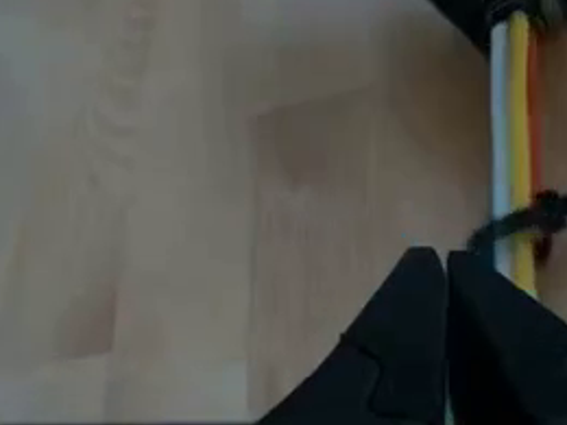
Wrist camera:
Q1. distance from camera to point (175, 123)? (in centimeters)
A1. 23.3 centimeters

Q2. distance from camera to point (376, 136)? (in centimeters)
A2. 19.7 centimeters

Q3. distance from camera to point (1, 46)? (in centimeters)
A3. 29.2 centimeters

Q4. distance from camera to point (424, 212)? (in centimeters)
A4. 18.1 centimeters

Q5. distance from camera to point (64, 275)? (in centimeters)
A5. 22.8 centimeters

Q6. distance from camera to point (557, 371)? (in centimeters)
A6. 6.6 centimeters

